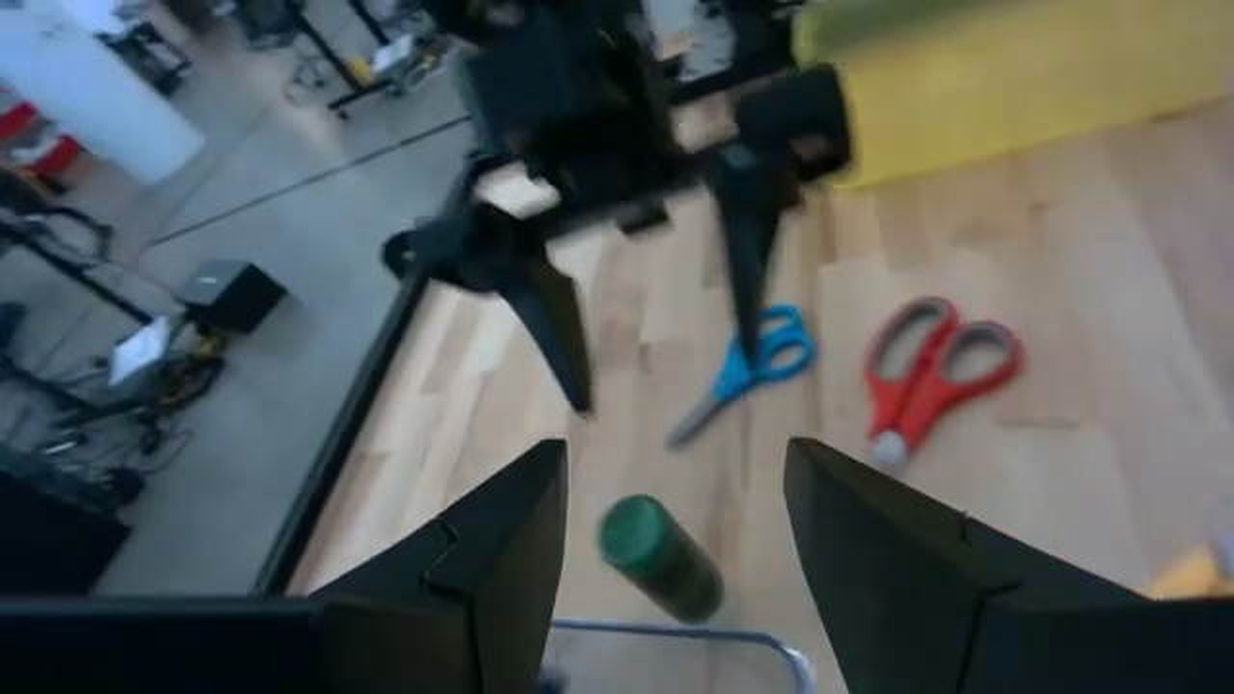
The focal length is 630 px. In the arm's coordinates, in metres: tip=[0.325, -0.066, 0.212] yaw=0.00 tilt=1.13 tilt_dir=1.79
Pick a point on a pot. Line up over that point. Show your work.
Pot: pixel (656, 556)
Where the gripper would land: below the picture
Offset right in the picture ≈ -0.061 m
Offset up in the picture ≈ 0.049 m
Picture right, in the arm's axes = (cos(yaw), sin(yaw)) = (cos(0.00), sin(0.00)) = (1.000, 0.000)
Picture up, in the arm's axes = (-sin(yaw), cos(yaw)) = (0.000, 1.000)
Move = offset right × picture right + offset up × picture up = -0.061 × (1.000, 0.000) + 0.049 × (0.000, 1.000) = (-0.061, 0.049) m
Target = tip + move = (0.325, -0.066) + (-0.061, 0.049) = (0.264, -0.017) m
Length of the move = √((-0.061)² + 0.049²) = 0.078 m
Already lined up (within 0.02 m)? 0.078 ≥ 0.02, so no
